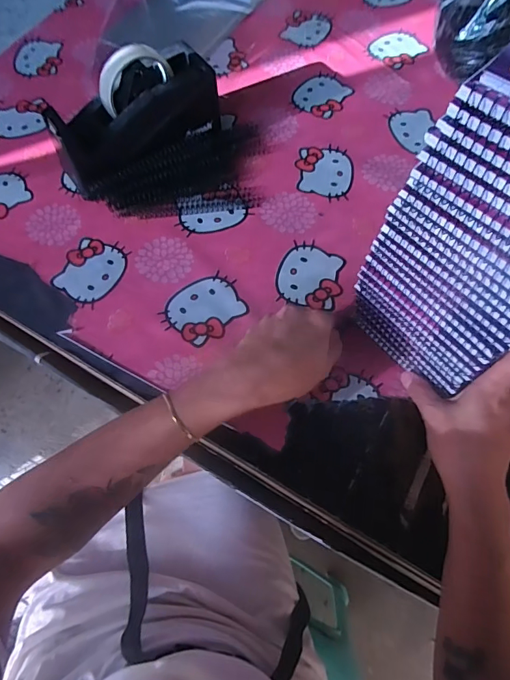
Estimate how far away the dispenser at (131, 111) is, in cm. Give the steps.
Endpoints: (60, 159), (211, 66)
Real span ≈ 20.9 cm
Span in pixels = sqrt((211 - 60)^2 + (159 - 66)^2) = 177 px
Focal length ≈ 430 px
Distance = focal length * real span / span in pixels = 430 * 20.9 / 177 = 50.8 cm
